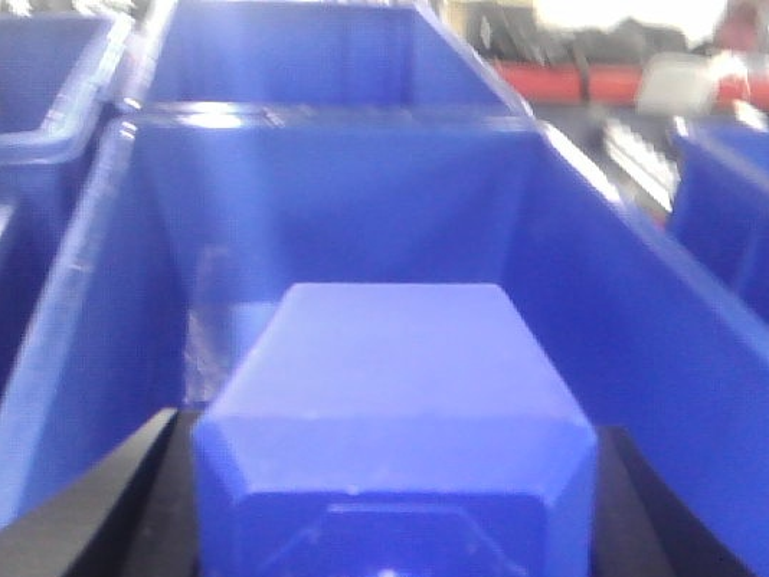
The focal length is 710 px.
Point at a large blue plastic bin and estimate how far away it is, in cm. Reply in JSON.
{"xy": [223, 51], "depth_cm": 95.2}
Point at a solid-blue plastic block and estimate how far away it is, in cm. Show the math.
Location: (409, 406)
Opposite edges: (199, 485), (592, 488)
Size in pixels = √((592 − 199)² + (488 − 485)²) = 393 px
True size ≈ 4.2 cm
Distance = focal length × true size / size in pixels = 710 × 4.2 / 393 = 7.6 cm
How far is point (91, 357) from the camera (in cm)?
35.7
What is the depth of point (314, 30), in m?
0.96
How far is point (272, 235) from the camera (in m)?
0.61
